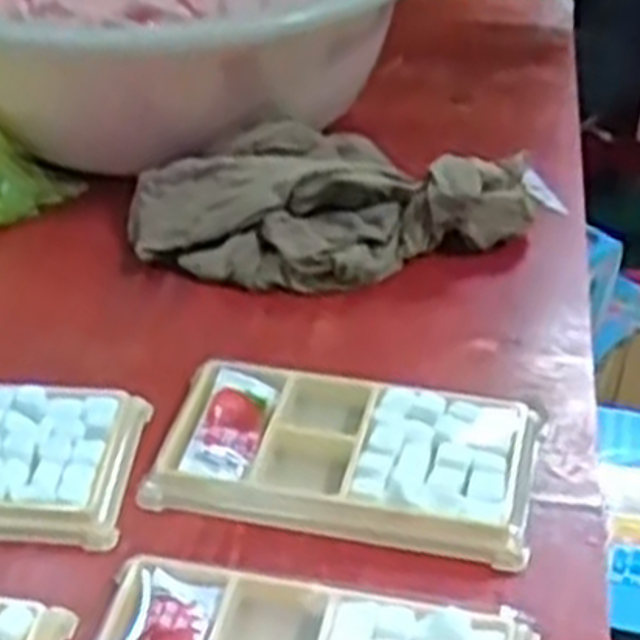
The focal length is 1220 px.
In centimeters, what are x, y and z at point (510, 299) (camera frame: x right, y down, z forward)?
(8.2, -0.9, 54.5)

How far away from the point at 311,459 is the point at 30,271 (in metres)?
0.18

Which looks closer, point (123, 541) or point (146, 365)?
point (123, 541)

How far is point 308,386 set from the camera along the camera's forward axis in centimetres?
48.0

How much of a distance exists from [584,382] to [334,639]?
174 mm

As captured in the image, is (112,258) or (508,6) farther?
(508,6)

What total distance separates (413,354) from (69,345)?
0.15m

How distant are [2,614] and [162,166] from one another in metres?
0.26

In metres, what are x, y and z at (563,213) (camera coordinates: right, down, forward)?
(0.114, -0.049, 0.597)

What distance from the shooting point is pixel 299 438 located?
0.46 m

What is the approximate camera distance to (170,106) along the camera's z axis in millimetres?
575

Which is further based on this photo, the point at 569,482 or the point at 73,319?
the point at 73,319

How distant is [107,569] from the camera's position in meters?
0.42

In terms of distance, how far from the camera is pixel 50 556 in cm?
42.1

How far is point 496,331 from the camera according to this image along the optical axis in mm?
529

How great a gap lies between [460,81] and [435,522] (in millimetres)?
373

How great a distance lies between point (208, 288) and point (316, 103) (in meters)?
0.11

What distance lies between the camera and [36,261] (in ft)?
1.86

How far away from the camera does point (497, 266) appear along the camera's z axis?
559 mm

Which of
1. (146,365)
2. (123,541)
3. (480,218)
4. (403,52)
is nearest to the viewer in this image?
(123,541)

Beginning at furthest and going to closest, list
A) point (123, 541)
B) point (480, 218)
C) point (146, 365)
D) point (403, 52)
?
point (403, 52), point (480, 218), point (146, 365), point (123, 541)

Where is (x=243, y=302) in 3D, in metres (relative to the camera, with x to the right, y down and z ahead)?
(-0.034, -0.008, 0.545)

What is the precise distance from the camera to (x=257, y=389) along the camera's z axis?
0.48m
